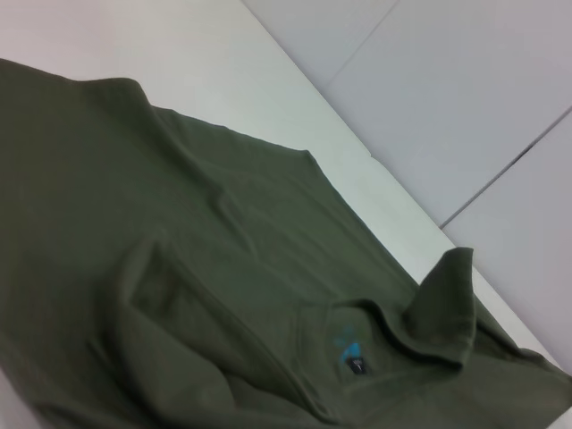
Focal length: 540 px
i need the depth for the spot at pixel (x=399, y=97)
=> 41.3in
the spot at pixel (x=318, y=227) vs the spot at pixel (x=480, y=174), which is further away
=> the spot at pixel (x=480, y=174)
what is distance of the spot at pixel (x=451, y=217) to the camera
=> 38.5in
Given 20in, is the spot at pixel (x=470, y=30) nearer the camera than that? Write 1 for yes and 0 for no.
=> 0
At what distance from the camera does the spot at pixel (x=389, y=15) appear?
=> 42.3in
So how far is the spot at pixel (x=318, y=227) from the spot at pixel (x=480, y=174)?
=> 19.2in
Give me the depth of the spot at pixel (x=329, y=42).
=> 45.2in
